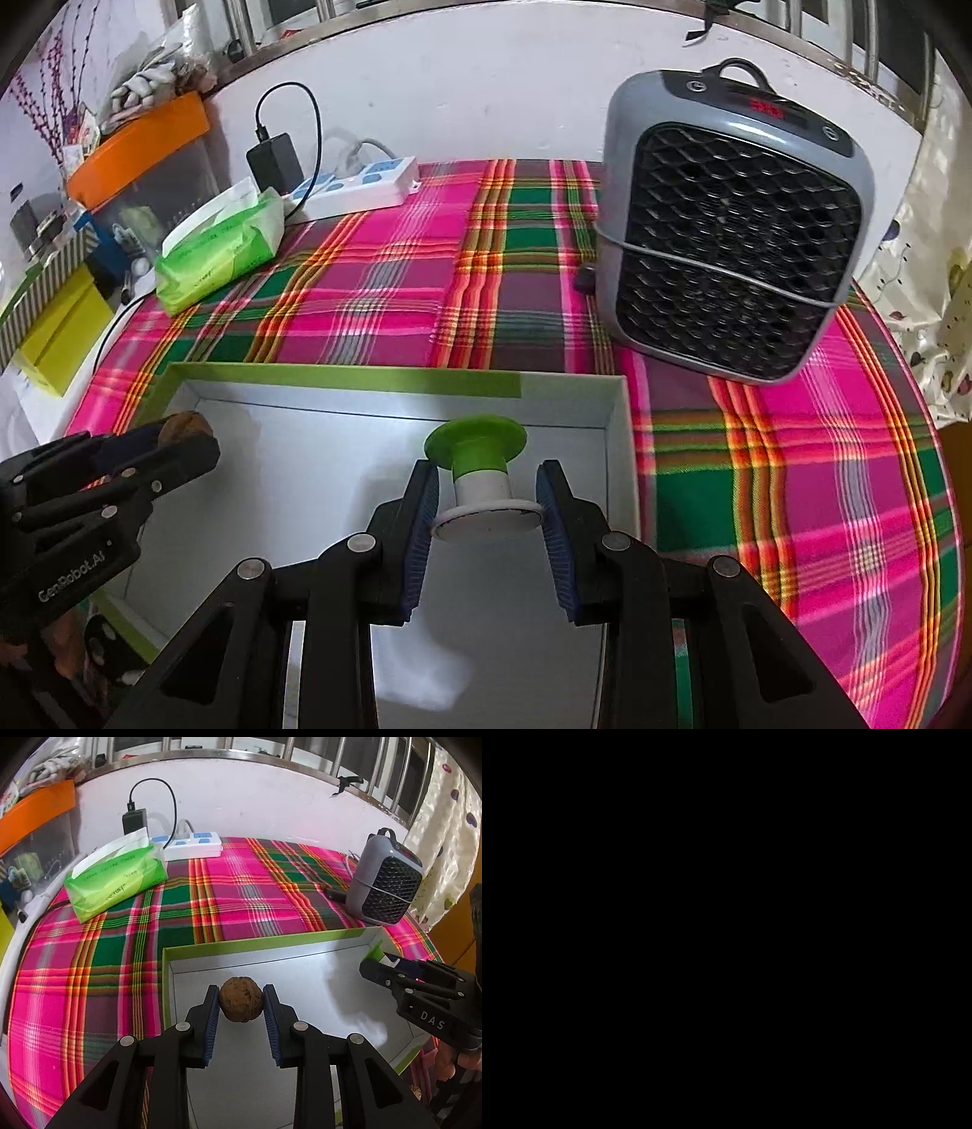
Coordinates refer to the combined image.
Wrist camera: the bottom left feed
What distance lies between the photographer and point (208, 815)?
0.370 meters

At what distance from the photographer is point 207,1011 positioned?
0.284 ft

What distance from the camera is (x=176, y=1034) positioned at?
6.7 centimetres

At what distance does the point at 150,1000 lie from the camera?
0.131 metres

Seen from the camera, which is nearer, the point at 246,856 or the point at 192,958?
the point at 192,958

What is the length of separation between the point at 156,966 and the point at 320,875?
316 mm

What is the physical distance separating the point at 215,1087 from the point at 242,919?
162 mm

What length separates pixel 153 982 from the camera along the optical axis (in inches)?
5.55

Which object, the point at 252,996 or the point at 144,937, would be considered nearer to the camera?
the point at 252,996

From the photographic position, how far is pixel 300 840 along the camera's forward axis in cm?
44.7

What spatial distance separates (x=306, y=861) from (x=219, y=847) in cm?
18.2

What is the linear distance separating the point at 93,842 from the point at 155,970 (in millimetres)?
448

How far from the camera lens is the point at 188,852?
11.27 inches

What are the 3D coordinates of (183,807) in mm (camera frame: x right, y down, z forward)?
(-129, -289, 344)

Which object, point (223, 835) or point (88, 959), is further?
point (223, 835)

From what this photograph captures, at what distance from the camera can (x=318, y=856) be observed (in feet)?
1.300

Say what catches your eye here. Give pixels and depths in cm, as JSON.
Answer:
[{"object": "tabletop", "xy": [119, 949], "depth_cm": 15.8}, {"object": "walnut", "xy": [241, 1003], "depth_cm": 10.2}, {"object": "tissue pack", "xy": [116, 878], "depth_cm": 18.8}]

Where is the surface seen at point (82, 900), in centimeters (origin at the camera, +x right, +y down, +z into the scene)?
(-19.1, -4.2, 16.3)
